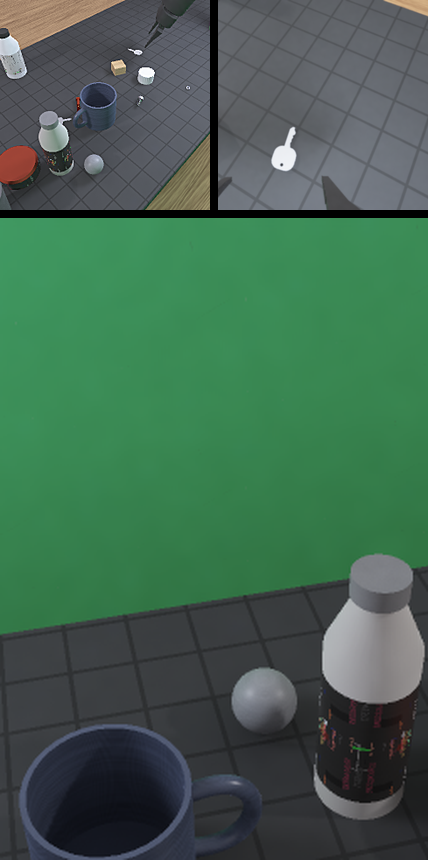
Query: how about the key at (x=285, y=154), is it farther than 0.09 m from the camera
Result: Yes.
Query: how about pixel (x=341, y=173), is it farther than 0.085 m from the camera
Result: Yes.
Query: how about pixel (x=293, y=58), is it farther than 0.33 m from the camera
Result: No.
